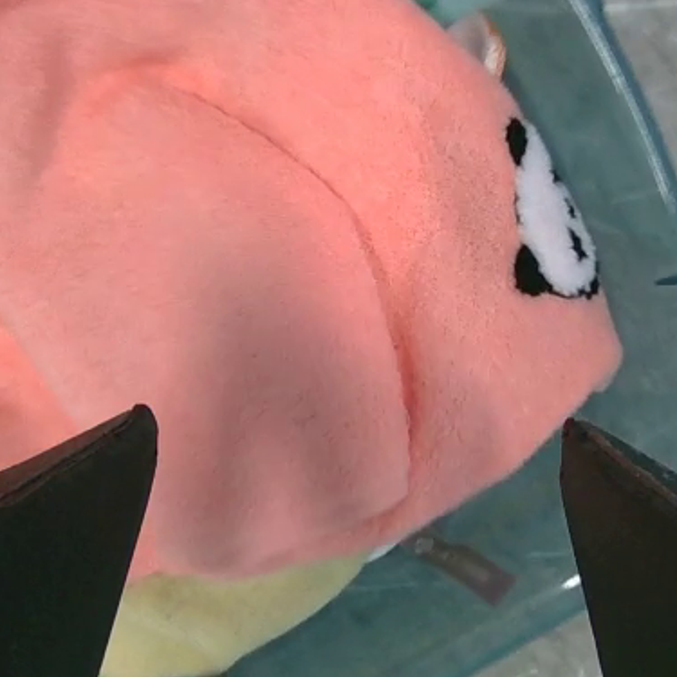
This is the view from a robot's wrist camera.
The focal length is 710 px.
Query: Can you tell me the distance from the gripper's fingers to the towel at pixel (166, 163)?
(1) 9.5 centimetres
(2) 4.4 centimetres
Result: 1
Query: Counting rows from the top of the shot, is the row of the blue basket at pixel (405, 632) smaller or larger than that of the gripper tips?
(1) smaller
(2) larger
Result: 2
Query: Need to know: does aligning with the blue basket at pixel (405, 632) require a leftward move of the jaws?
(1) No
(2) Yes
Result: 1
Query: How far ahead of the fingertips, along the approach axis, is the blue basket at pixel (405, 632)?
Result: 1.5 centimetres
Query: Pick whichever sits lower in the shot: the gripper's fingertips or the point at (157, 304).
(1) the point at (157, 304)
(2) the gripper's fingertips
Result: 2
